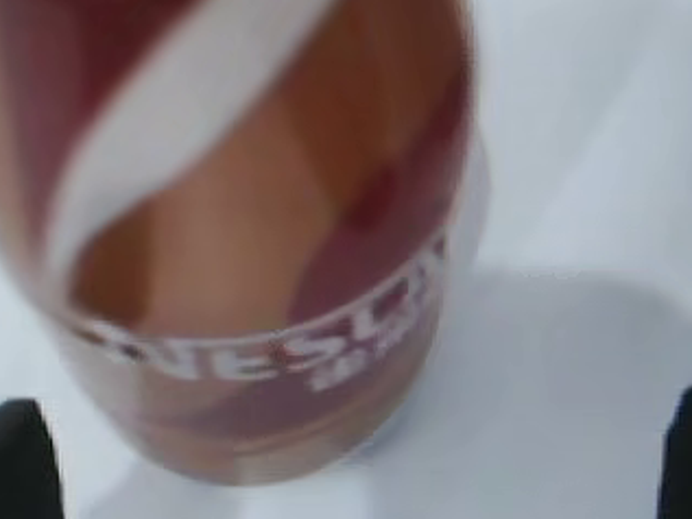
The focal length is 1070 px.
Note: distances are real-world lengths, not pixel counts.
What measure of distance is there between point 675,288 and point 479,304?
3.8 cm

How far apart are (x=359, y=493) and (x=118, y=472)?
0.143 feet

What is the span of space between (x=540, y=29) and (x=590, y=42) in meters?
0.011

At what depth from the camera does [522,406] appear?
0.641 ft

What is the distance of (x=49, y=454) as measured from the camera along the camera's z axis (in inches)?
4.68

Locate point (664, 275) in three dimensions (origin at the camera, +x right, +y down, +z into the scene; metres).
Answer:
(0.061, 0.003, 0.205)

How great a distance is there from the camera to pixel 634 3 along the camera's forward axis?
0.771 ft

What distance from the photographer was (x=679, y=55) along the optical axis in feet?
0.748

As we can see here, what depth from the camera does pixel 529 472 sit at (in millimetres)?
190

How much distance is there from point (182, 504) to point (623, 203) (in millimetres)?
103

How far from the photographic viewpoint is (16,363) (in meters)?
0.206

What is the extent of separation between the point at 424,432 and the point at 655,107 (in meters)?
0.086

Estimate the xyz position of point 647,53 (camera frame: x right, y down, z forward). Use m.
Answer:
(0.065, -0.044, 0.229)

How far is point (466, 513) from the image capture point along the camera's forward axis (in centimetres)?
18.7

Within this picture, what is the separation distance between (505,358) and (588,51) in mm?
74

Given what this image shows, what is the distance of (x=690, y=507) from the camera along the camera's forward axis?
4.36 inches

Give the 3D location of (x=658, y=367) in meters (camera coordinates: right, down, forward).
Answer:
(0.058, 0.020, 0.197)

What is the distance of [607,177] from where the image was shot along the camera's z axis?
0.216 m
